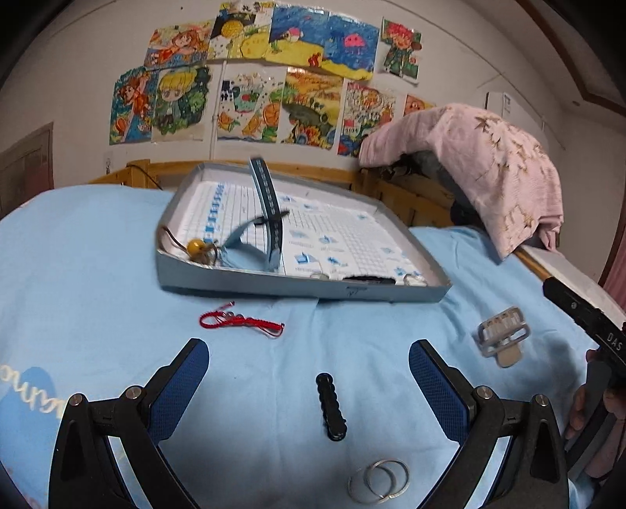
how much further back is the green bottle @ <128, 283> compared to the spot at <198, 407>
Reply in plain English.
The camera can't see the green bottle from here.
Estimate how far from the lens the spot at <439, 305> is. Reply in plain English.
I'd estimate 10.8 in.
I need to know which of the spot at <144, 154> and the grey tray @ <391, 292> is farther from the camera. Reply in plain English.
Probably the spot at <144, 154>.
